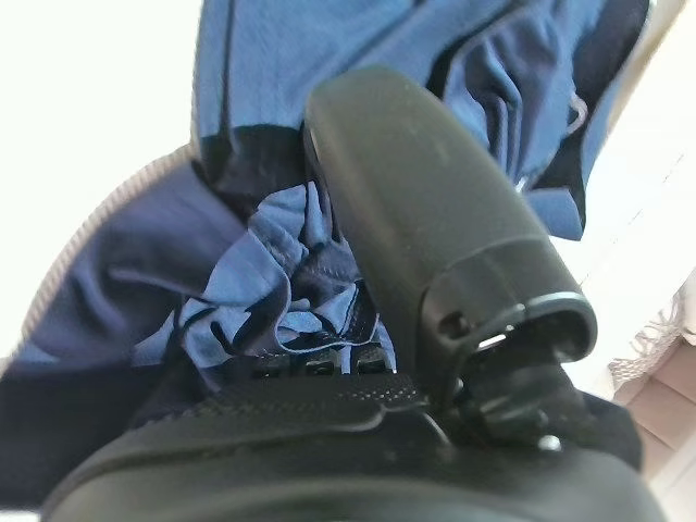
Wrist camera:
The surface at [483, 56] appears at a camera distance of 0.150 metres.
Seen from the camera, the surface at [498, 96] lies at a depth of 0.164 metres.
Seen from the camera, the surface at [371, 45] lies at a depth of 0.147 metres.
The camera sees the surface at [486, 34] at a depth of 0.148 metres.
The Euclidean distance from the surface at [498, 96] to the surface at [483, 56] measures 0.022 metres.
